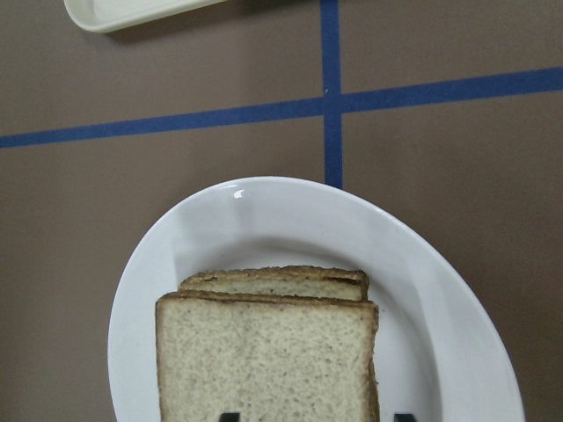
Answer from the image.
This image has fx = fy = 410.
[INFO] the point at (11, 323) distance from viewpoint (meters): 0.344
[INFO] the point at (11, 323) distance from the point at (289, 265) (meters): 0.274
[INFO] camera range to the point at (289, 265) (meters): 0.218
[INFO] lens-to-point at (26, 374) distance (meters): 0.339
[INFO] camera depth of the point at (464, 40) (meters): 0.191
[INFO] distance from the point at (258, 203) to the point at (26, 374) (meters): 0.281
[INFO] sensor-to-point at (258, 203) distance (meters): 0.205
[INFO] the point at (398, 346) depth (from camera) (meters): 0.201
